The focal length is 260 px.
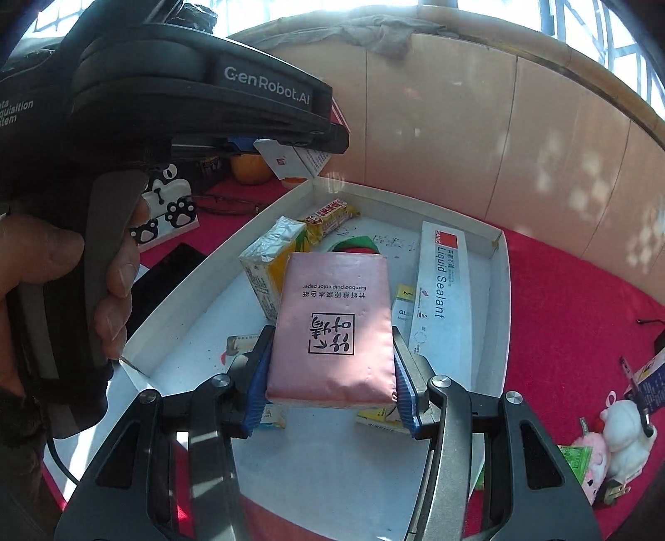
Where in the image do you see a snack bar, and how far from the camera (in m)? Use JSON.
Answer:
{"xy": [328, 217], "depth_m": 0.281}

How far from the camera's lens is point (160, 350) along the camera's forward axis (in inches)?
7.06

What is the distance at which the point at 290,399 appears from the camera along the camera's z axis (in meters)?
0.087

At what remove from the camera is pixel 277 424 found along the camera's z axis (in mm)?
142

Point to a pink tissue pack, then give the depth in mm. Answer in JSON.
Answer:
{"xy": [333, 321], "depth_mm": 104}

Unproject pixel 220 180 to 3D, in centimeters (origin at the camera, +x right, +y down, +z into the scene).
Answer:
(-19.5, -16.3, 40.8)

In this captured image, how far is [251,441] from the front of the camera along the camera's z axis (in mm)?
143

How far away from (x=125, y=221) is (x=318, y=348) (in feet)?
0.288

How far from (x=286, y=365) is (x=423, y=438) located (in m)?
0.057

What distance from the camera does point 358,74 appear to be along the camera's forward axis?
0.272 m

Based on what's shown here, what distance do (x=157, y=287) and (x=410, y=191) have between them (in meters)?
0.363

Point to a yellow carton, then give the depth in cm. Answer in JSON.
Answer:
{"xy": [266, 262], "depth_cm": 15.9}

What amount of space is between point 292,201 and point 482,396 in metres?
0.283

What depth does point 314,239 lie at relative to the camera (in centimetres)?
27.2

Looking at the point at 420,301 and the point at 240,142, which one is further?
the point at 420,301

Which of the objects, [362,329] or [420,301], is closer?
[362,329]

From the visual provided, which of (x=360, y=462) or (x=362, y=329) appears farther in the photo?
(x=360, y=462)

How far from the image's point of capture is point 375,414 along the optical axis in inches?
5.35

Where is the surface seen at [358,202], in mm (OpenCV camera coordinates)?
(36, -87, 312)

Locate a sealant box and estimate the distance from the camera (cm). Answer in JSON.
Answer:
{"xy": [443, 287], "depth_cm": 16.9}

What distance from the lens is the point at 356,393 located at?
3.42 inches
